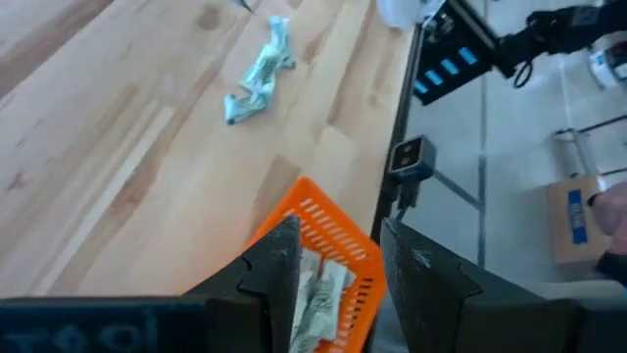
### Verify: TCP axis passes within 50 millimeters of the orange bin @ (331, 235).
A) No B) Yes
A) No

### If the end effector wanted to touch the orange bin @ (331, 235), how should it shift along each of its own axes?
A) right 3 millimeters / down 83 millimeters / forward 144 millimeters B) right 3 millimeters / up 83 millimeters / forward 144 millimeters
A) right 3 millimeters / down 83 millimeters / forward 144 millimeters

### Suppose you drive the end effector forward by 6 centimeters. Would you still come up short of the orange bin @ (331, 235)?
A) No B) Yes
B) Yes

